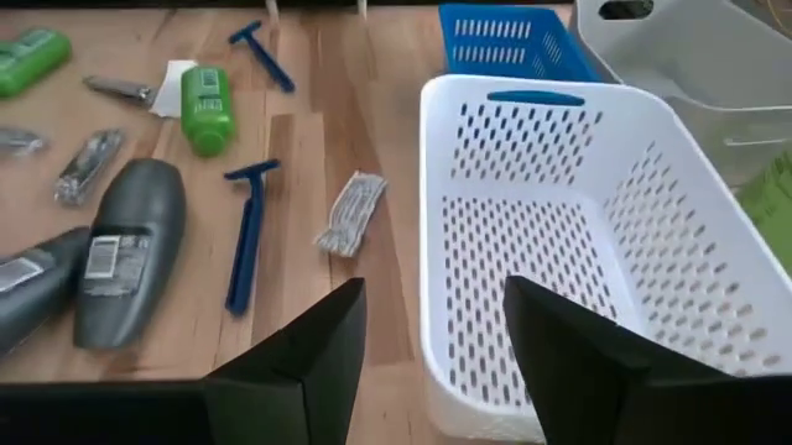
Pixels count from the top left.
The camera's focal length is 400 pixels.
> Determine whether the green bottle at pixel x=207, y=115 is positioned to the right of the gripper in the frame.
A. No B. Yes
A
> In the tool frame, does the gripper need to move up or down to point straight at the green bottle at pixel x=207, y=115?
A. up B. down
A
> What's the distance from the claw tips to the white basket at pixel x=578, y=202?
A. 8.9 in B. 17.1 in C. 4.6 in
A
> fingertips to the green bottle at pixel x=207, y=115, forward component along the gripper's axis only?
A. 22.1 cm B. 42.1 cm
A
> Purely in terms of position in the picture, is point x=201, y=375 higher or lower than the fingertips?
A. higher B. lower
B
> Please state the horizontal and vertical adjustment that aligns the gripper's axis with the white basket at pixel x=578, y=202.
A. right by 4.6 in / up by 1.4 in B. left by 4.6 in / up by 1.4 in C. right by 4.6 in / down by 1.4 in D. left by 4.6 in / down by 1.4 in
C
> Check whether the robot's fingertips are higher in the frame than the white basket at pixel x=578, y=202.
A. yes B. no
B
